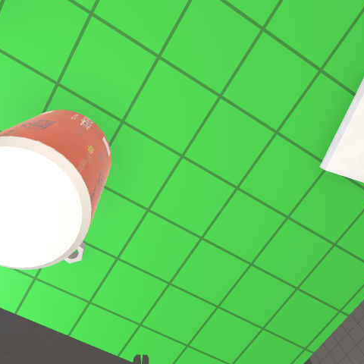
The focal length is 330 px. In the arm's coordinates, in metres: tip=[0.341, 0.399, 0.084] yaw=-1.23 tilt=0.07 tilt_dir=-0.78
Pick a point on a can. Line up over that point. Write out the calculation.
Can: at (29, 189)
Going straight down, the gripper lands at: (144, 194)
Offset right in the image ~ -0.056 m
Offset up in the image ~ 0.046 m
Image right, in the arm's axes = (cos(yaw), sin(yaw)) = (cos(-1.23), sin(-1.23)) = (0.334, -0.942)
Image up, in the arm's axes = (-sin(yaw), cos(yaw)) = (0.942, 0.334)
Move = offset right * image right + offset up * image up = -0.056 * (0.334, -0.942) + 0.046 * (0.942, 0.334) = (0.025, 0.068) m
Goal = tip + move = (0.341, 0.399) + (0.025, 0.068) = (0.366, 0.467) m
Length of the move = sqrt(0.025**2 + 0.068**2) = 0.072 m
Lined up already (within 0.02 m)? 0.072 >= 0.02, so no
